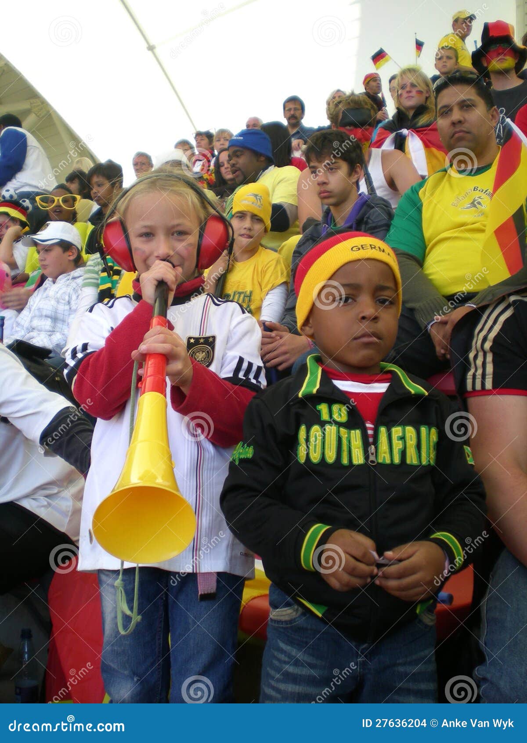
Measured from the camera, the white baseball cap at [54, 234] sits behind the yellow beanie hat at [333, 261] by 1.50 m.
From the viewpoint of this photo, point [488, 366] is 1.42 m away.
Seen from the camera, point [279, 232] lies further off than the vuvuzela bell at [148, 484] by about 1.76 m.
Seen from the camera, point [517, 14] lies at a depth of 4.18 m.
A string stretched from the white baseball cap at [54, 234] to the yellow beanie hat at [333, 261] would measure 1.71 m.
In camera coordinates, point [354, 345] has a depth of 1.39 m.
